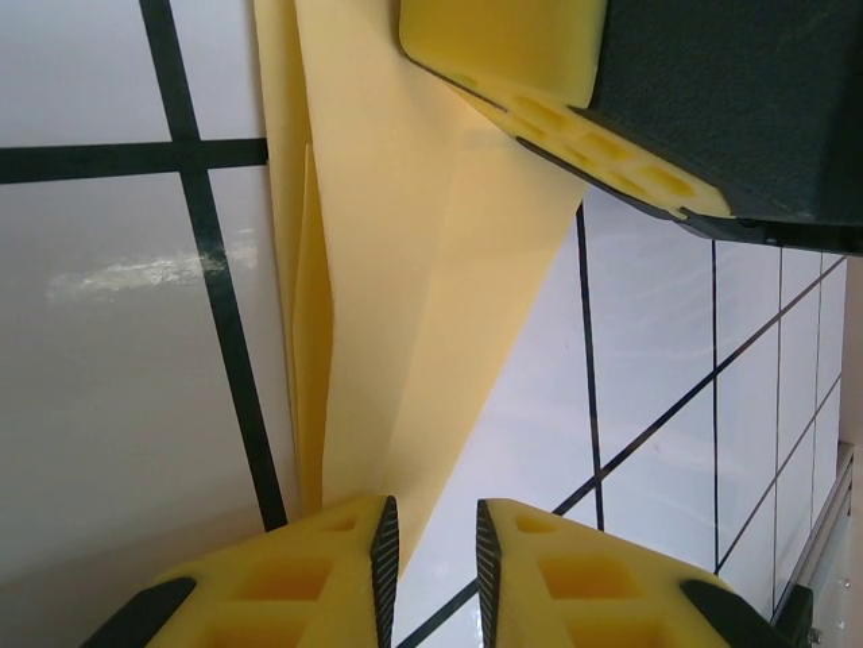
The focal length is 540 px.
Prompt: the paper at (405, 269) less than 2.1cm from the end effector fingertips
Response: Nope

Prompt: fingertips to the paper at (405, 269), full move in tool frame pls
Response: 0.6cm left, 3.7cm up, 2.7cm forward

